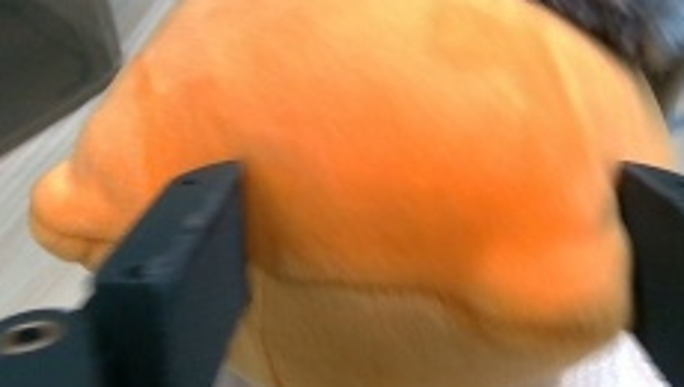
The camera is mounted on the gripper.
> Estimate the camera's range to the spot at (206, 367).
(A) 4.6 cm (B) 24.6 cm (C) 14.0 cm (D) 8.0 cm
D
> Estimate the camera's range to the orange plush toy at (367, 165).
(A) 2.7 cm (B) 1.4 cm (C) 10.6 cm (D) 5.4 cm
C
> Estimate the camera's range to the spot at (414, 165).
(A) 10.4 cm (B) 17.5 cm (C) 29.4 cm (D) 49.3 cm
A
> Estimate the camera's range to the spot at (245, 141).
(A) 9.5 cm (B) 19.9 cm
A
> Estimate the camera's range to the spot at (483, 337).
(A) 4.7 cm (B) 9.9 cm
B
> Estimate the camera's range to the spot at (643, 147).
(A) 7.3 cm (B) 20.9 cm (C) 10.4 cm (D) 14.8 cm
C
